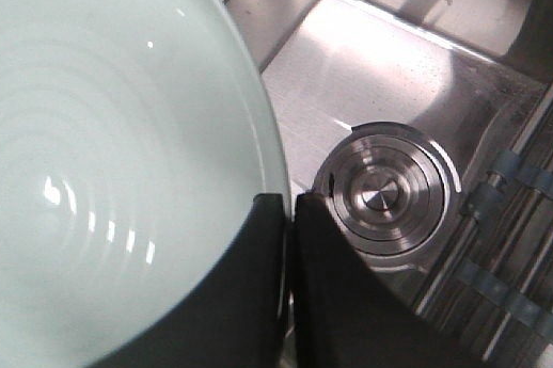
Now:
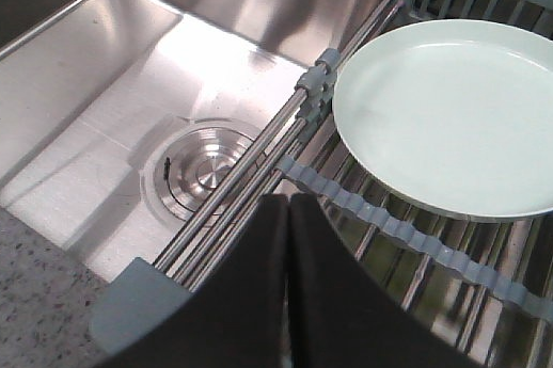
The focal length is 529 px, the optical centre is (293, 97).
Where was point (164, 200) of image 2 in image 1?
hidden
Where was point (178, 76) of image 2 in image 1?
[335, 70]
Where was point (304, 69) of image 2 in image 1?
[478, 51]
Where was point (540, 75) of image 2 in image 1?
out of view
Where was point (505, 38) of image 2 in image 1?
out of view
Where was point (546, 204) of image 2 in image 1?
out of view
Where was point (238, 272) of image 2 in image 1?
on the gripper
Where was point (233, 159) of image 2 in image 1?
[398, 174]
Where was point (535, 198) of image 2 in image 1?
out of view
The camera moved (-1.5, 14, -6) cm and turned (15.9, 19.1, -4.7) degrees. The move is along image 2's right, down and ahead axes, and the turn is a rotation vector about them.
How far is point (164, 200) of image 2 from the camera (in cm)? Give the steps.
Match in image 1: hidden, so can't triangulate
Depth ≈ 46.7 cm
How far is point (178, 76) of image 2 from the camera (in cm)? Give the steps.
Match in image 1: (335, 70)
Lens distortion: small
Corrected for the turn = (335, 70) rotated by (-15.9, -19.1, 4.7) degrees = (149, 218)
Disparity in y = 218 − 76 = 142 px
Pixels from centre = 218 − 97 = 121 px
Depth = (focal length × move down − pixels from centre × move ahead) / disparity = (529 × 14 − 121 × (-6)) / 142 = (7406 − (-726)) / 142 = 8132 / 142 = 57.3 cm
